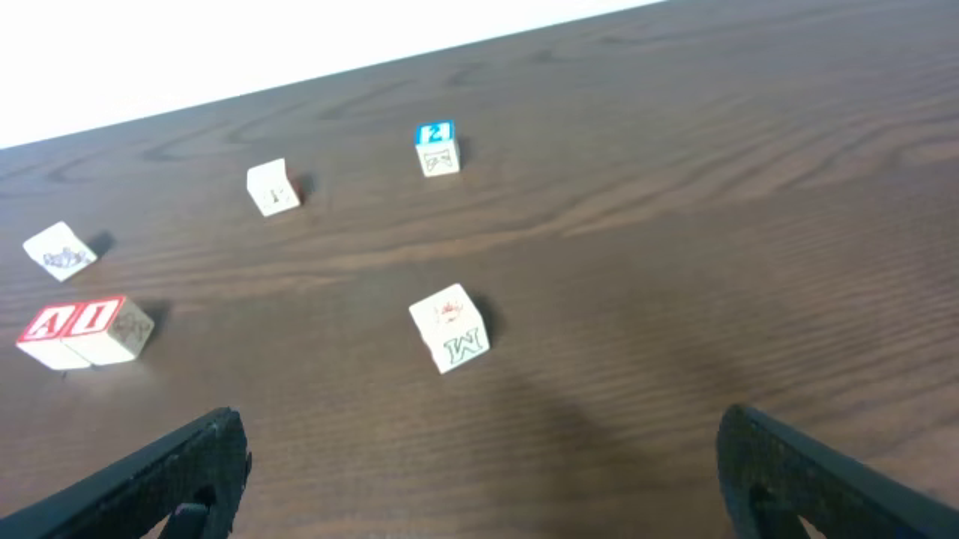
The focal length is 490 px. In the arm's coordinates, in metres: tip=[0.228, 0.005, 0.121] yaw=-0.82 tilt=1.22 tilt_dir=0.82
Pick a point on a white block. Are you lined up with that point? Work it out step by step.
White block: pixel (54, 247)
Where the gripper would land if lowered vertically: below the image
Offset right in the image ≈ -0.345 m
Offset up in the image ≈ 0.224 m
Image right, in the arm's axes = (cos(yaw), sin(yaw)) = (cos(-0.82), sin(-0.82)) = (0.682, -0.731)
Image up, in the arm's axes = (-sin(yaw), cos(yaw)) = (0.731, 0.682)
Move = offset right · image right + offset up · image up = -0.345 · (0.682, -0.731) + 0.224 · (0.731, 0.682) = (-0.072, 0.405) m
Target = tip + move = (0.228, 0.005) + (-0.072, 0.405) = (0.156, 0.410) m
Length of the move = √((-0.072)² + 0.405²) = 0.411 m
Lined up (within 0.02 m)? 0.411 ≥ 0.02, so no
